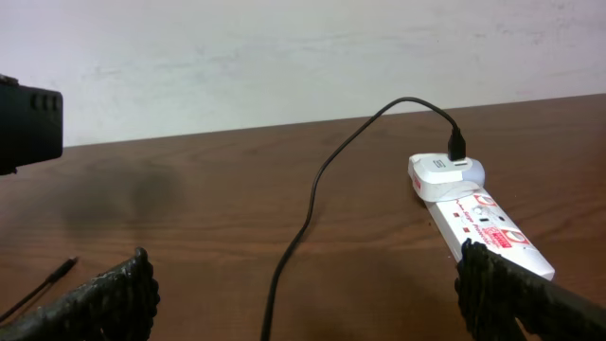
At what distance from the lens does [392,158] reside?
458 millimetres

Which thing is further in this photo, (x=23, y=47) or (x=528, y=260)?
(x=23, y=47)

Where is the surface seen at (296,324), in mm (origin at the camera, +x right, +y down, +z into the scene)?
(-3, 130, 255)

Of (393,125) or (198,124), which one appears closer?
(393,125)

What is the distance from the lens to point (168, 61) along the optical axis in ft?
1.83

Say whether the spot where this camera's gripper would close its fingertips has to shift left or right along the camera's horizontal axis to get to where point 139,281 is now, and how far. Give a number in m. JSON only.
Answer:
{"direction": "left", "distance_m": 0.047}

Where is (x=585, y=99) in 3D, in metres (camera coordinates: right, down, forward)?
(0.510, -0.123, 0.544)

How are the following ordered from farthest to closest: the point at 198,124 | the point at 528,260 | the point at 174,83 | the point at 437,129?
the point at 198,124, the point at 174,83, the point at 437,129, the point at 528,260

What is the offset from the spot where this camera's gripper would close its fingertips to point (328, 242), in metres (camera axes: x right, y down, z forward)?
(0.030, 0.044, 0.237)

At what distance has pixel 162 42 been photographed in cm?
54.0

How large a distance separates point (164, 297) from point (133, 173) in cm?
29.5

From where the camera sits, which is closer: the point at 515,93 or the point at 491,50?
the point at 491,50

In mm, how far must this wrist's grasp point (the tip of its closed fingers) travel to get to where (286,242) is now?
248

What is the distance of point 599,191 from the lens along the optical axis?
0.34 metres

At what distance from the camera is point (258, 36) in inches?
20.96

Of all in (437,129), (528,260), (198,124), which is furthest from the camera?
(198,124)

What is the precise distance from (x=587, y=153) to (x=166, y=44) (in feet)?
2.18

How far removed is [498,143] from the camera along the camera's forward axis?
455 millimetres

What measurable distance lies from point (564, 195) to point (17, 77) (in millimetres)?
894

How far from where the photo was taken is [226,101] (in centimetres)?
59.4

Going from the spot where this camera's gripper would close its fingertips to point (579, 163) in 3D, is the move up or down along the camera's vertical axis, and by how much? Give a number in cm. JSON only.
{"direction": "up", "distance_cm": 4.2}

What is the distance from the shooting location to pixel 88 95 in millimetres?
595

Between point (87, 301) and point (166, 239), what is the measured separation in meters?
0.32

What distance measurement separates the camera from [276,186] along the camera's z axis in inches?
17.15

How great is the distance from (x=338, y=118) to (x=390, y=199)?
0.27m

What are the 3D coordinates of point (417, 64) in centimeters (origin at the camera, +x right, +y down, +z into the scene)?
(21.2, -18.9, 55.5)

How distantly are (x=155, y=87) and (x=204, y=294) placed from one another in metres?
0.44
